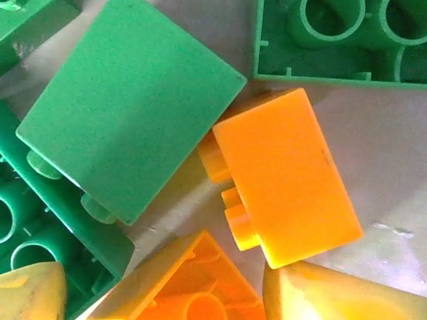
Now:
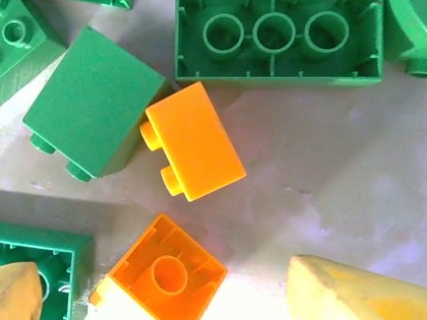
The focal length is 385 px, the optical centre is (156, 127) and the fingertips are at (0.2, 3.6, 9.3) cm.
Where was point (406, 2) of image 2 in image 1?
out of view
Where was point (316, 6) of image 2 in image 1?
out of view
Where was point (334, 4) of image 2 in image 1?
out of view
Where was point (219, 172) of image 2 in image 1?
[323, 230]
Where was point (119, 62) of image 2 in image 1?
[172, 47]
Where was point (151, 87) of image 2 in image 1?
[223, 92]
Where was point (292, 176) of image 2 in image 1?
[390, 210]
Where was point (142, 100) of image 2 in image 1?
[208, 112]
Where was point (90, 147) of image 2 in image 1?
[121, 179]
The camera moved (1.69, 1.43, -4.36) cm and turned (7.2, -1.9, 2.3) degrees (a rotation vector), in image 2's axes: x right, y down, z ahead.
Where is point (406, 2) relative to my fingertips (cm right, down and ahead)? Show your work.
Same point in image 1: out of view, so can't triangulate
Estimated depth: about 10.7 cm
Right of the camera: about 7.1 cm
Down from the camera: about -3.5 cm
Offset = (right, down, depth) - fingertips = (7.1, -3.5, 10.7) - (0.2, 3.6, 9.3) = (6.9, -7.1, 1.4) cm
Between the fingers? no
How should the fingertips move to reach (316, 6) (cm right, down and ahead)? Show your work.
Same point in image 1: out of view, so can't triangulate
Estimated depth: about 12.7 cm
Right of the camera = (x - centre x) * depth / focal length = (316 - 156) * 12.7 / 385 = 5.3 cm
Down from the camera = (y - centre y) * depth / focal length = (6 - 127) * 12.7 / 385 = -4.0 cm
Offset = (right, down, depth) - fingertips = (5.3, -4.0, 12.7) - (0.2, 3.6, 9.3) = (5.1, -7.6, 3.4) cm
Between the fingers? no
